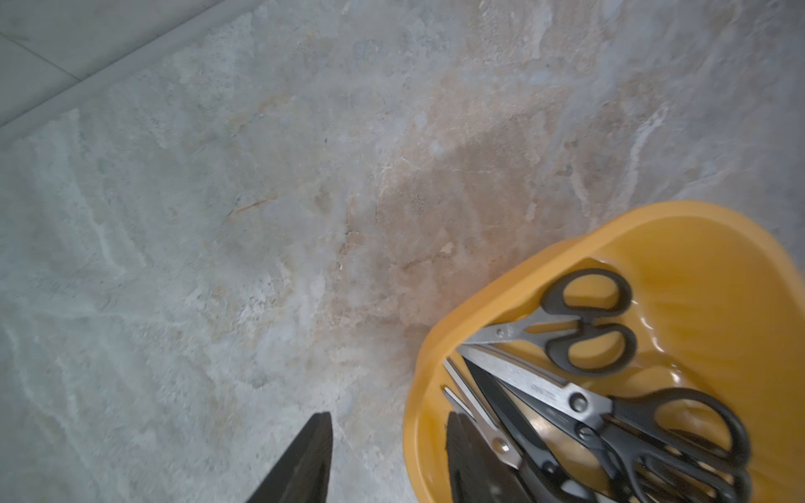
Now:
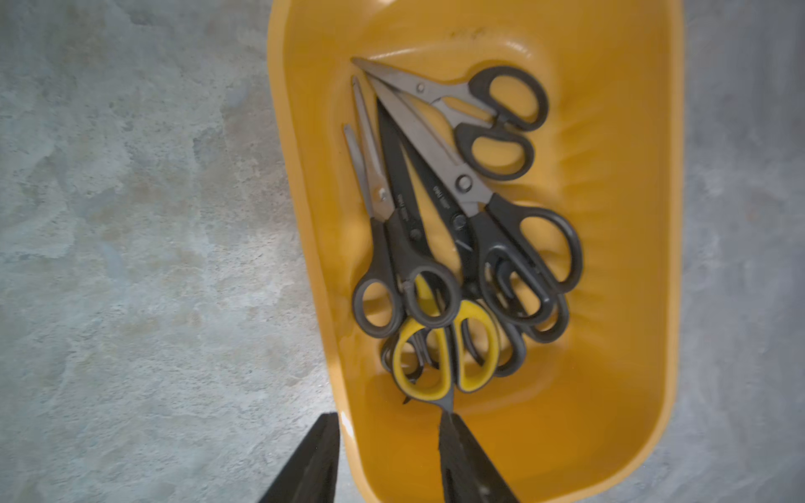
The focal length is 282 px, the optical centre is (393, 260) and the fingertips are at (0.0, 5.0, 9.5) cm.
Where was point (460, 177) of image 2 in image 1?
[572, 397]
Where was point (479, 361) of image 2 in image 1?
out of view
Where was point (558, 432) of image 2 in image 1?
out of view
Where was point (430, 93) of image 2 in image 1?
[512, 332]
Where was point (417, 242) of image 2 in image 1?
[554, 476]
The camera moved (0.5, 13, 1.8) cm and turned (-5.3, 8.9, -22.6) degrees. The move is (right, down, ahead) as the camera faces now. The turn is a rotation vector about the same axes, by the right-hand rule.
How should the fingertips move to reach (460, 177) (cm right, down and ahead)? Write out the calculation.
In image 1: (572, 397)
Lens distortion: small
Corrected for the turn = (572, 397) rotated by (5.3, -8.9, 22.6) degrees = (458, 402)
Parallax in y = 402 - 177 = 225 px
Pixels from centre = 402 - 260 = 142 px
Depth = (focal length × move down - pixels from centre × move ahead) / parallax = (282 × 13 - 142 × 1.8) / 225 = (3666 - 255.6) / 225 = 3410.4 / 225 = 15.2 cm
Right of the camera ≈ 3.6 cm
Down from the camera ≈ -4.2 cm
Offset = (right, down, depth) - fingertips = (3.6, -4.2, 15.2) - (0.0, 5.0, 9.5) = (3.6, -9.2, 5.7) cm
Is that point where the fingertips would close? no
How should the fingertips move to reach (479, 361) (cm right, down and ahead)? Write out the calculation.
In image 1: out of view, so can't triangulate
Depth by eye ≈ 17.9 cm
Right of the camera ≈ 5.4 cm
Down from the camera ≈ 6.0 cm
Offset = (right, down, depth) - fingertips = (5.4, 6.0, 17.9) - (0.0, 5.0, 9.5) = (5.4, 1.0, 8.4) cm
Is that point where the fingertips would close? no
